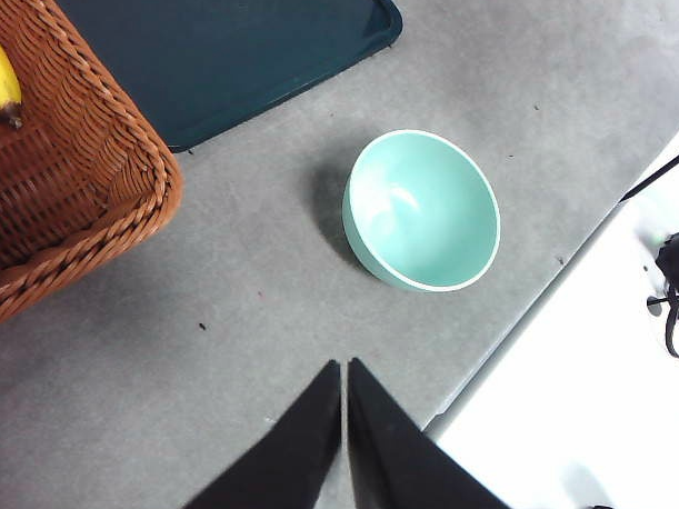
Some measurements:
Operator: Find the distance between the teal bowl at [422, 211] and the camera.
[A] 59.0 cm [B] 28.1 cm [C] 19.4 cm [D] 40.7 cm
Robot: D
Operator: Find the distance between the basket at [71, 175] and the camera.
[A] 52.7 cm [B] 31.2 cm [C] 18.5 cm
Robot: B
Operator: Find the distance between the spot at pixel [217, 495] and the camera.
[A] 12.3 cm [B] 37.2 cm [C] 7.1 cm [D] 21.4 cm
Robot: C
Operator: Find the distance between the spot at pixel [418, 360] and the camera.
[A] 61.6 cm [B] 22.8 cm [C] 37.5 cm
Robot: C
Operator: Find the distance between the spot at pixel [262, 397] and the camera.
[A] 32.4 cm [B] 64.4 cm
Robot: A
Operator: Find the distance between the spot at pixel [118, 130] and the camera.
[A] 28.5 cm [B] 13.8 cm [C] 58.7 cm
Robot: A
